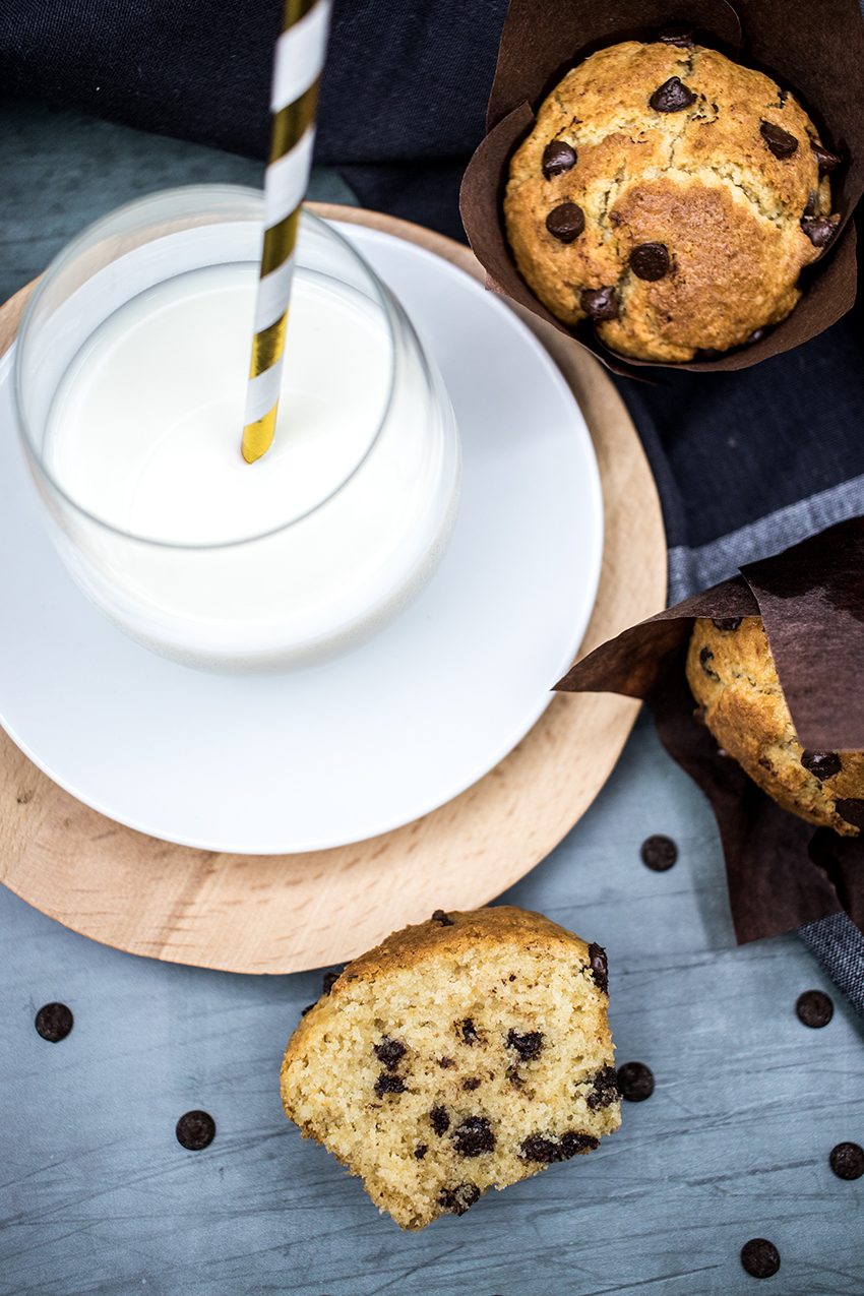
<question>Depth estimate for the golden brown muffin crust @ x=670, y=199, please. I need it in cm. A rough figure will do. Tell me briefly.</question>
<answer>The golden brown muffin crust @ x=670, y=199 has a depth from the camera of 31 cm.</answer>
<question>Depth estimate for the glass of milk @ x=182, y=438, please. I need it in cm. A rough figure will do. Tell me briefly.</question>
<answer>The glass of milk @ x=182, y=438 has a depth from the camera of 29 cm.</answer>
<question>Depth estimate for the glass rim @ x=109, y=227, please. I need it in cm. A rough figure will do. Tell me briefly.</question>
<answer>The glass rim @ x=109, y=227 has a depth from the camera of 29 cm.</answer>
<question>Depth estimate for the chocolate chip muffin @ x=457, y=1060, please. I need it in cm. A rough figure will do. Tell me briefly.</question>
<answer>The chocolate chip muffin @ x=457, y=1060 has a depth from the camera of 32 cm.</answer>
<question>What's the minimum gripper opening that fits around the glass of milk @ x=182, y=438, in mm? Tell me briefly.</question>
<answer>A gripper closing on the glass of milk @ x=182, y=438 needs an opening of about 95 mm.</answer>
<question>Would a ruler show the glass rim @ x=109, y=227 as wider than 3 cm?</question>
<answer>yes</answer>
